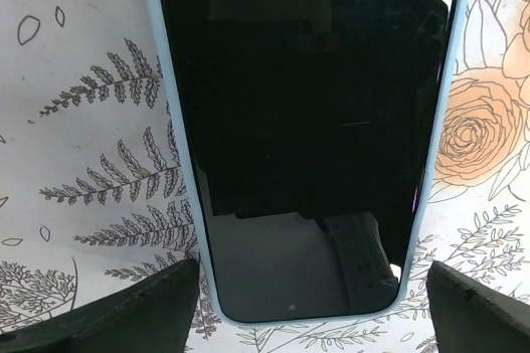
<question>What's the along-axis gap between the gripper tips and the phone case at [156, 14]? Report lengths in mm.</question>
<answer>14 millimetres more.</answer>
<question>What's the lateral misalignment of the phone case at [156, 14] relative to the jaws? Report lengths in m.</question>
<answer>Something like 0.036 metres left.</answer>
